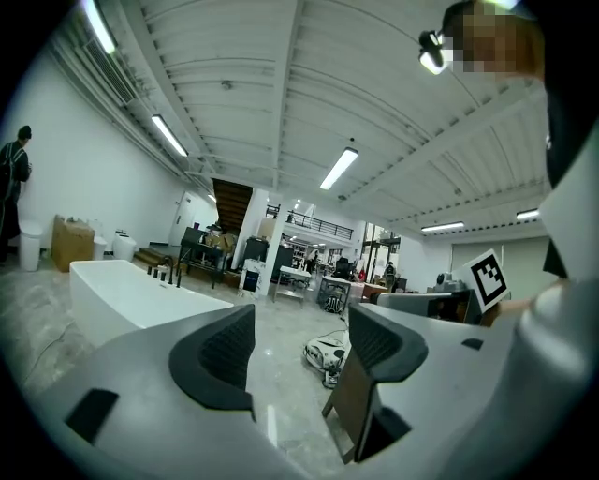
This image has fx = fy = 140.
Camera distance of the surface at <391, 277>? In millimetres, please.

4390 mm

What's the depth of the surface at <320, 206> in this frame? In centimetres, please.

389.5 cm

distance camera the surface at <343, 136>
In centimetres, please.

174.3 cm

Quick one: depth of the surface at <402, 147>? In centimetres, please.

156.3 cm

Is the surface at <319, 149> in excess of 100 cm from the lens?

Yes

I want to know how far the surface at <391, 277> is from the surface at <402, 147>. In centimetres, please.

425.3 cm

